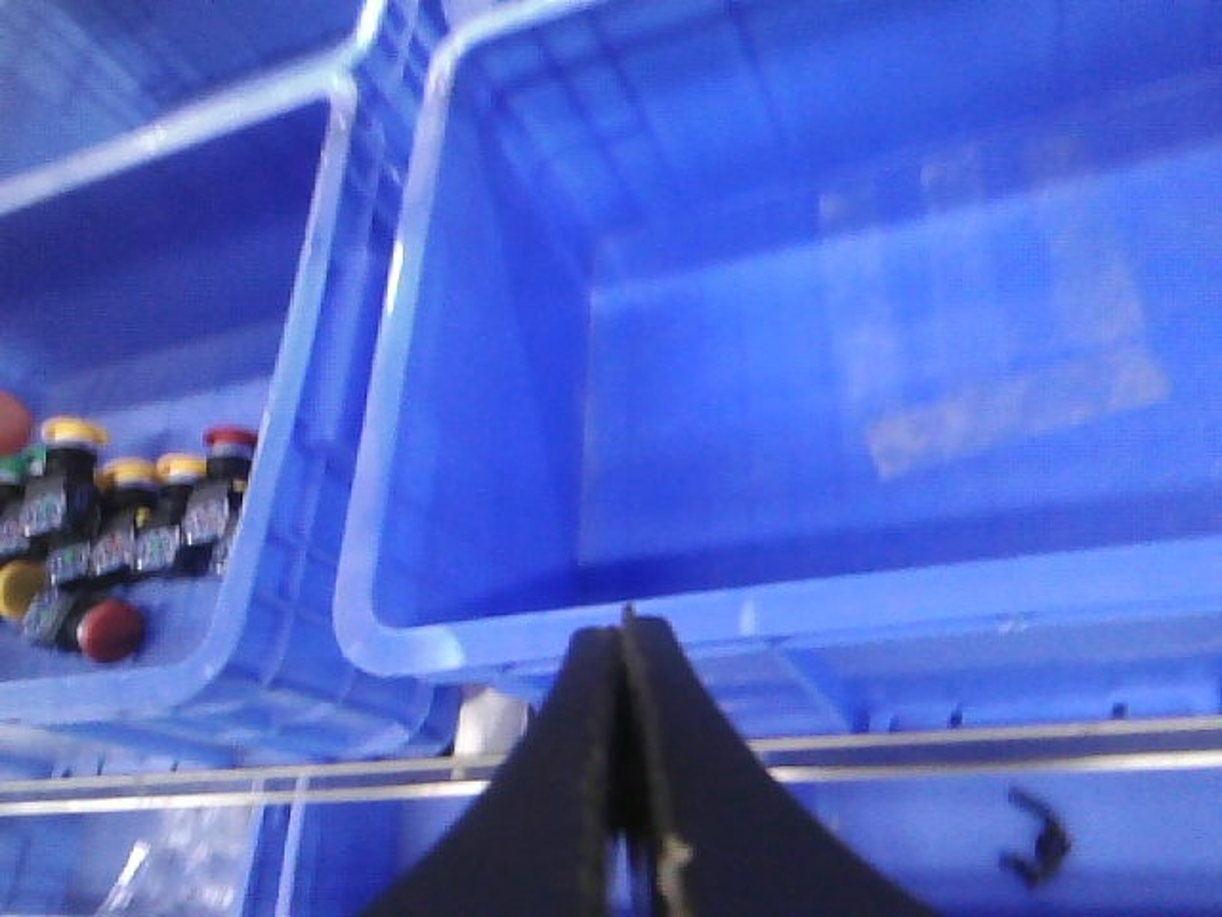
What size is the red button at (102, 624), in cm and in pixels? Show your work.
Real size ≈ 3.5 cm
Opposite edges: (88, 610), (130, 652)
Size in the image = √((130 - 88)² + (652 - 610)²) = 59 px
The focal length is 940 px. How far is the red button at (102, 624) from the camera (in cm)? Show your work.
Distance from the camera = focal length × real size / size in the image = 940 × 3.5 / 59 = 55.8 cm
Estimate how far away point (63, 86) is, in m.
0.81
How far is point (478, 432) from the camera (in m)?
0.41
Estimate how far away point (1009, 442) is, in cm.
43.4
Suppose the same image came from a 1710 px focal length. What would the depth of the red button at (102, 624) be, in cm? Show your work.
Distance from the camera = focal length × real size / size in the image = 1710 × 3.5 / 59 = 101.4 cm
